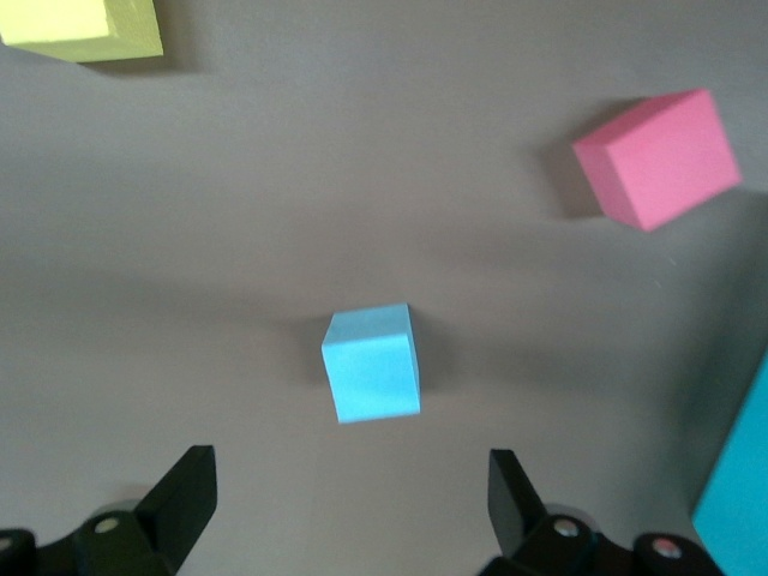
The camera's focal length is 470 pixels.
### The yellow foam cube near <73, 30> stays put; if you carried the table block near <654, 162> there, would you move it right or left across the image?
left

### In the photo, is the table block near <654, 162> further right or further left than the sky-blue block near <369, 348>?
right

### On the screen, to get to the table block near <654, 162>, which vertical direction does the yellow foam cube near <73, 30> need to take?
down

### Toward the table block near <654, 162> in the image: is the sky-blue block near <369, 348> moved up or down?
up

